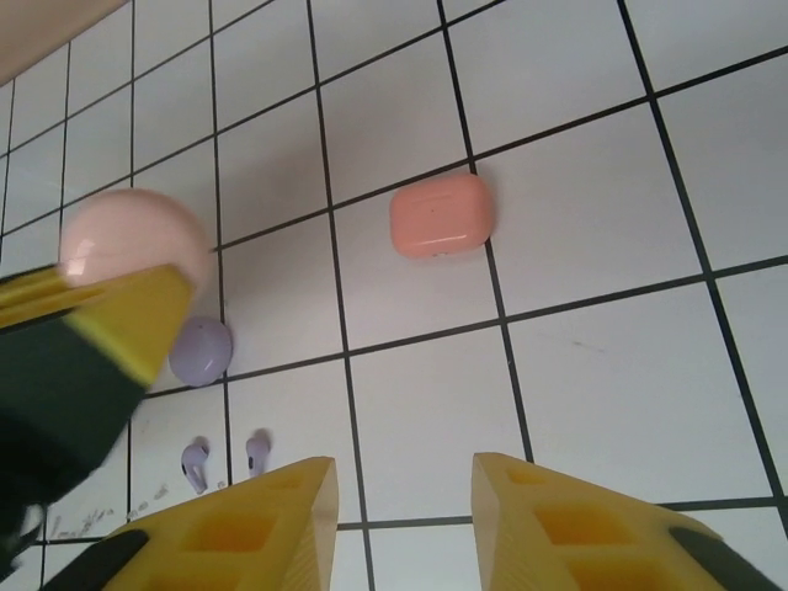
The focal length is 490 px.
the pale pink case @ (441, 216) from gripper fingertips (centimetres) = 19.7
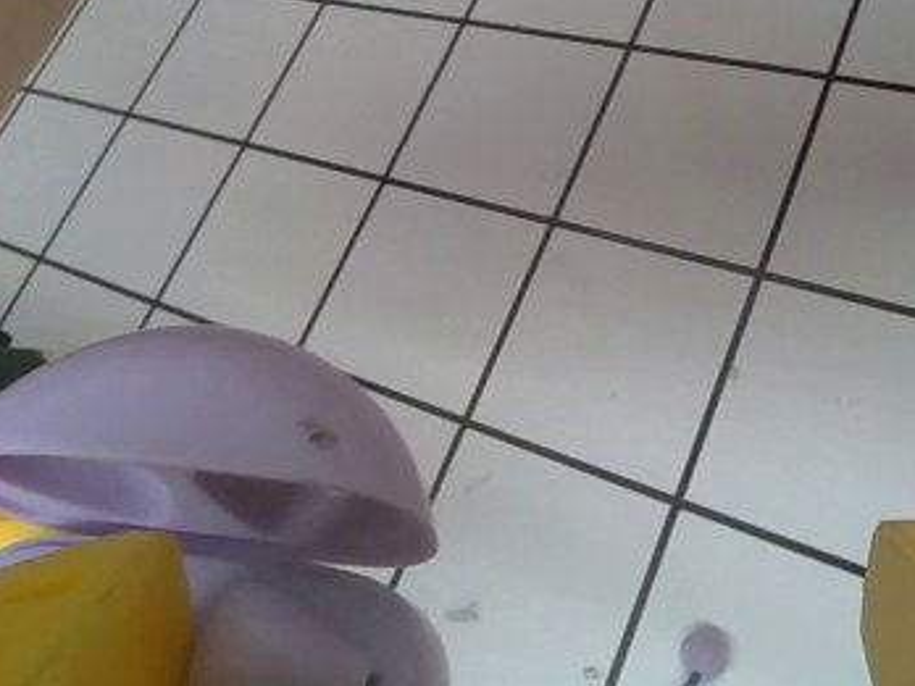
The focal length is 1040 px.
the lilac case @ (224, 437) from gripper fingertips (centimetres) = 3.0
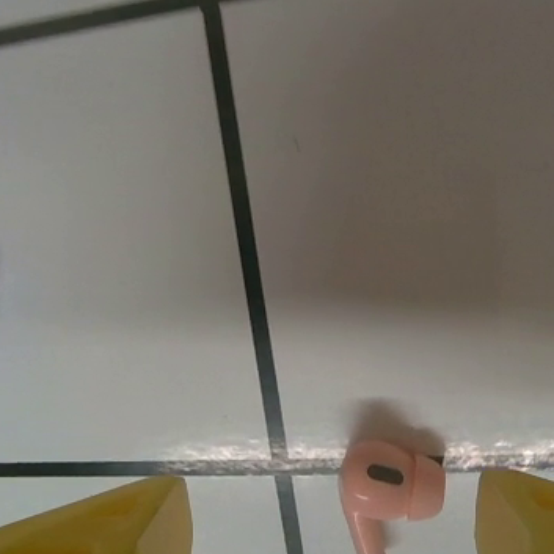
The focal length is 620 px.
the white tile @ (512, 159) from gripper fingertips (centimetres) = 6.9
